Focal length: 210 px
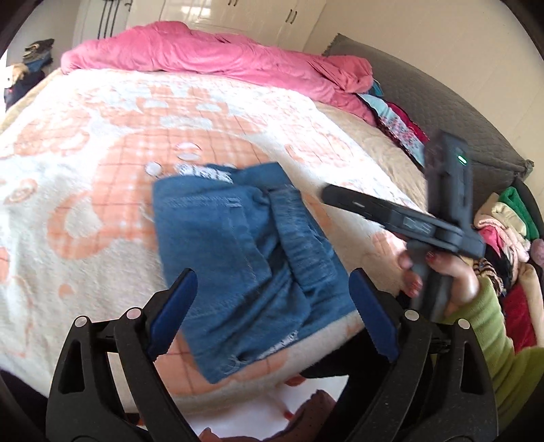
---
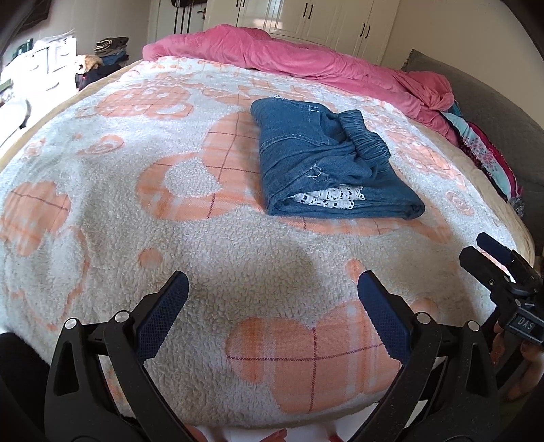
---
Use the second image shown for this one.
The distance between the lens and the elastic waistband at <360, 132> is 19.7 centimetres.
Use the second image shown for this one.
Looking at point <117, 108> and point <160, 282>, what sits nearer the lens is point <160, 282>.
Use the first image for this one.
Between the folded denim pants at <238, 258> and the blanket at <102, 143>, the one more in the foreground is the folded denim pants.
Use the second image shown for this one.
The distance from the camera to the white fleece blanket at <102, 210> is 13.0 centimetres.
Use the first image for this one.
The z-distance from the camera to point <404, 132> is 91.9 centimetres.
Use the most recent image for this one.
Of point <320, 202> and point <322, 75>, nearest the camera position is point <320, 202>.
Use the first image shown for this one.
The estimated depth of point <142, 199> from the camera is 21.1 centimetres.
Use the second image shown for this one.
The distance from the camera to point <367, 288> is 9.8 centimetres.
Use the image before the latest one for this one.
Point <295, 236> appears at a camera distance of 18.1 centimetres.
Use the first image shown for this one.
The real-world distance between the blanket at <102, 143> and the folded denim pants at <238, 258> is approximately 29.4 centimetres.
